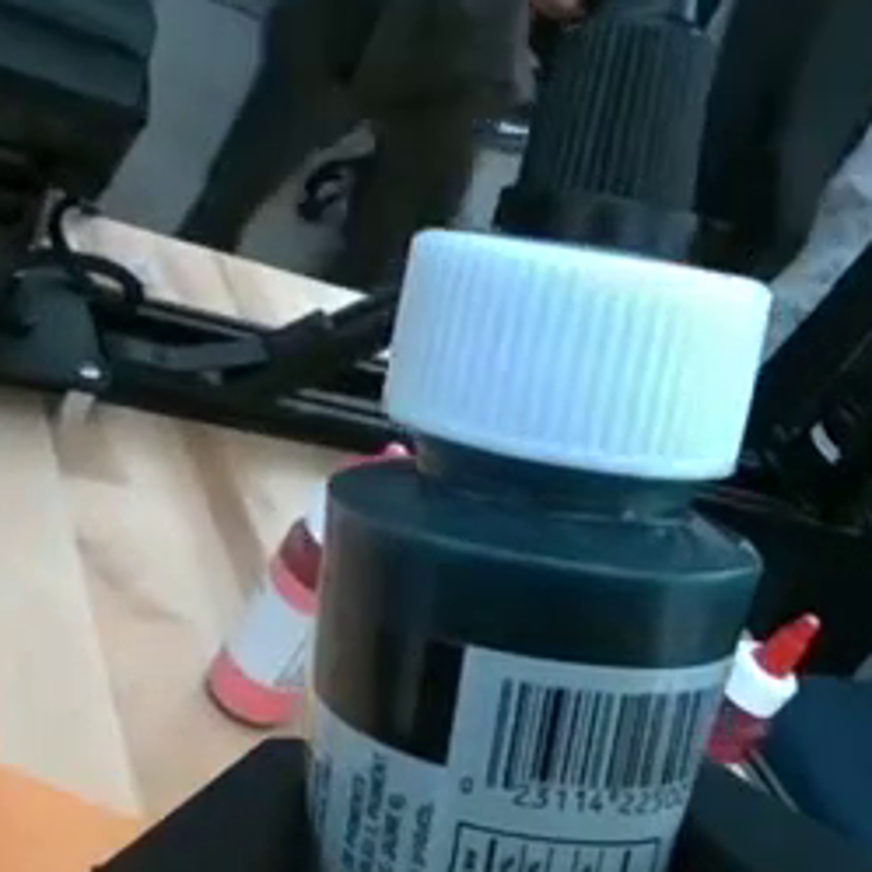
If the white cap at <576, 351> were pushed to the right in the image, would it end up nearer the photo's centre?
No.
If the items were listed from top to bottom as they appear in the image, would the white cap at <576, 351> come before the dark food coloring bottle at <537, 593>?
Yes.
